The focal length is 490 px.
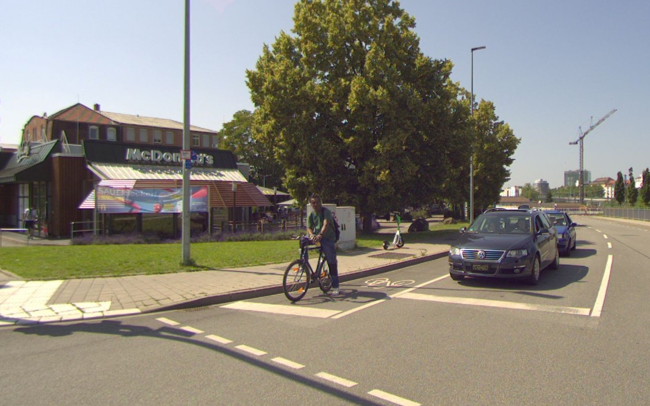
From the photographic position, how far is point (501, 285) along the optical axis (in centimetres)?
894

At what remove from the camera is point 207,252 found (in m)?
12.2

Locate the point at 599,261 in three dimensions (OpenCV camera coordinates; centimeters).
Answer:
(710, 145, 1212)

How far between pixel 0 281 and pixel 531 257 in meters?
9.76

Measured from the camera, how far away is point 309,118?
64.9ft

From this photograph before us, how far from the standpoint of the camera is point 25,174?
28.0 m

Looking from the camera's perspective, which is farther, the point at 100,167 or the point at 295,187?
the point at 100,167

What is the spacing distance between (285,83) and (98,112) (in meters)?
63.0

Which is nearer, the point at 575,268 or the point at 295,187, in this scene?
the point at 575,268

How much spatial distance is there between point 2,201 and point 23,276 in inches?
1274

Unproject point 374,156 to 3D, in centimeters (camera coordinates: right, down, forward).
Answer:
(199, -178, 1928)

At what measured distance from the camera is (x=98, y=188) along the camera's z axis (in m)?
18.7

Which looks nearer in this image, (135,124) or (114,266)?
(114,266)

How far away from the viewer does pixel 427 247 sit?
14898 millimetres

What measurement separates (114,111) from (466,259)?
262 feet

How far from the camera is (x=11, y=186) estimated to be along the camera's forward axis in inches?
1422

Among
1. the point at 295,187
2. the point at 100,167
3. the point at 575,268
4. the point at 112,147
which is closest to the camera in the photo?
the point at 575,268

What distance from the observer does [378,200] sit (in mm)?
20173

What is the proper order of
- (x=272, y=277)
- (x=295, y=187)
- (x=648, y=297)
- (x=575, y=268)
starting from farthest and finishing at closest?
1. (x=295, y=187)
2. (x=575, y=268)
3. (x=272, y=277)
4. (x=648, y=297)

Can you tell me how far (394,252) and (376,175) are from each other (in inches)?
236

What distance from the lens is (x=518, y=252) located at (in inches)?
357

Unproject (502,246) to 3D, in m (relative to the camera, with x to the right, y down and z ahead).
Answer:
(3.41, 0.81, 9.14)

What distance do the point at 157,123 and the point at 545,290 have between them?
254ft
